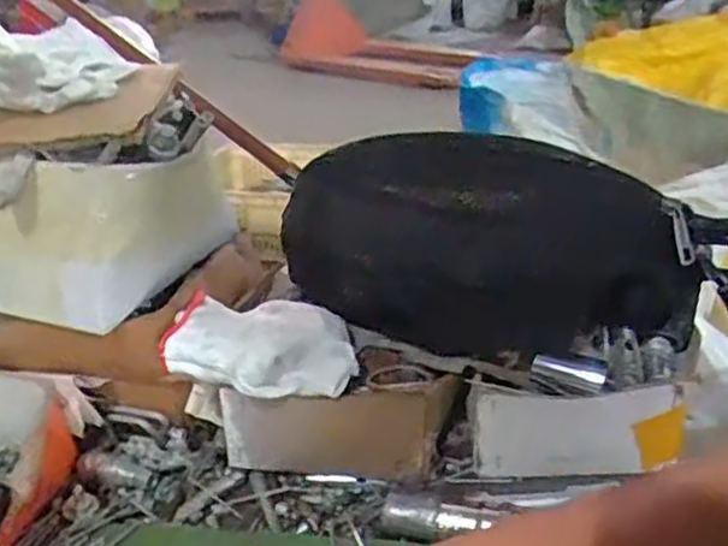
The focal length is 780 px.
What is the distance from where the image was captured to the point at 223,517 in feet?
1.491

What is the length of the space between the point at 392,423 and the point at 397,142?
0.560 feet

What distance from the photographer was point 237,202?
5.085 feet

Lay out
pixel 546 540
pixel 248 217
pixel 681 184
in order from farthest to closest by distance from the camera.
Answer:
pixel 248 217, pixel 681 184, pixel 546 540

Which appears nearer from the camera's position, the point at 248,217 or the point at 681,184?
the point at 681,184

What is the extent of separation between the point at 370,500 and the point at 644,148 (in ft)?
2.087

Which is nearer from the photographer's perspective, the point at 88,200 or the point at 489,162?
the point at 88,200

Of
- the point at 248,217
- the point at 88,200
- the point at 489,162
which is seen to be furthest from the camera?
the point at 248,217

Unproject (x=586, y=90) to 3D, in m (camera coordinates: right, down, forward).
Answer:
(0.255, -0.209, 0.894)

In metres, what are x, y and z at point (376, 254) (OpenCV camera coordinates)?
(0.008, -0.012, 0.490)

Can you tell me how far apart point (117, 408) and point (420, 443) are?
20.1 cm

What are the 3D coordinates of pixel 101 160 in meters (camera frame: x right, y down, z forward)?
(-0.139, -0.060, 0.414)

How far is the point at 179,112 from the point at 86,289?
0.405 ft

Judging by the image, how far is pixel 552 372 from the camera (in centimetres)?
45.9

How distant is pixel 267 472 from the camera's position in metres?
0.479

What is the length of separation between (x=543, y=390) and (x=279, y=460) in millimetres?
163

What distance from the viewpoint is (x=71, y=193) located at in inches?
16.65

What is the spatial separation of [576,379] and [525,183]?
119 mm

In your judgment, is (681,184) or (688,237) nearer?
(688,237)

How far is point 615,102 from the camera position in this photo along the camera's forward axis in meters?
0.870

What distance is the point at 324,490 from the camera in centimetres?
46.8

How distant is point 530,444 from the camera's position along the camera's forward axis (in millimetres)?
463

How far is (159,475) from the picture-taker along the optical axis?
1.580ft
